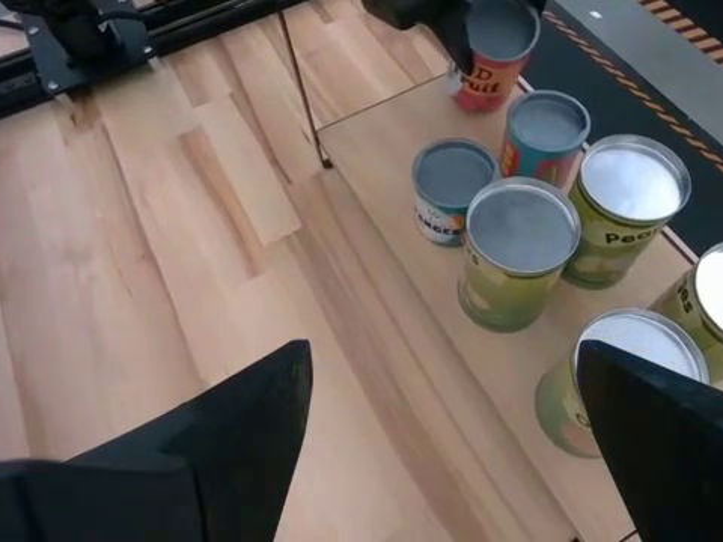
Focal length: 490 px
If the orange-red can near (494, 82) must end up exactly halfway across the photo, which way does it travel, left or right? Answer: left
To drag the yellow-green can near (631, 187) away from the orange-red can near (494, 82), should I pull it rightward in the picture? Answer: yes
Suppose the lens faces south horizontally: is the yellow-green can near (631, 187) more to the east or west of the image centre? Answer: west
